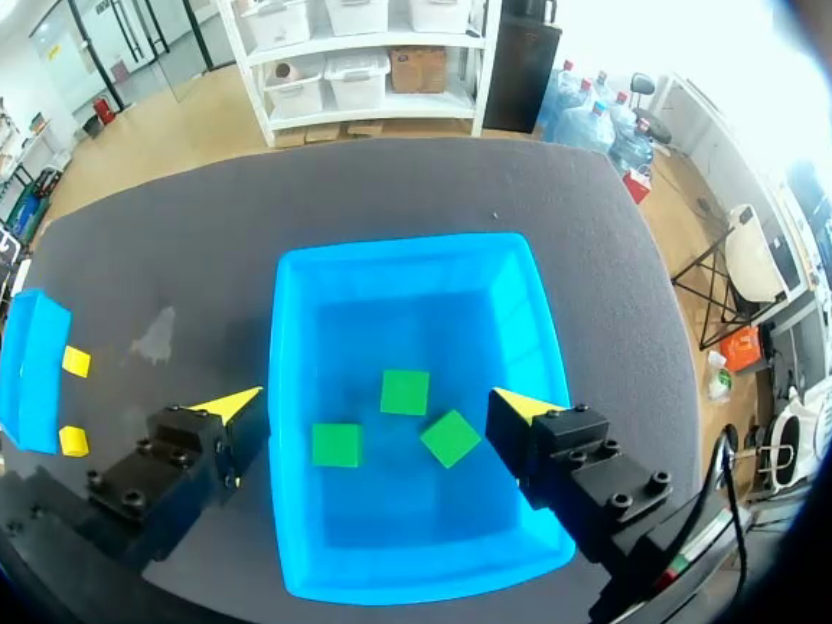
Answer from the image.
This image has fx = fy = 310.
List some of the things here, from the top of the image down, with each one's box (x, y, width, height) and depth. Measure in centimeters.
1. white metal shelf: [248, 17, 238, 49]; 93.3 cm
2. cardboard box: [391, 46, 56, 48]; 121.4 cm
3. white storage bin: [324, 50, 67, 60]; 113.5 cm
4. white storage bin: [264, 56, 60, 64]; 120.1 cm
5. white metal shelf: [270, 81, 204, 50]; 131.1 cm
6. clear plastic water bottle: [558, 101, 58, 53]; 94.7 cm
7. blue plastic bin: [268, 233, 307, 372]; 24.2 cm
8. green square block: [381, 370, 49, 46]; 18.8 cm
9. yellow block: [493, 388, 71, 36]; 8.6 cm
10. green square block: [421, 409, 61, 59]; 17.3 cm
11. green square block: [311, 424, 51, 44]; 18.6 cm

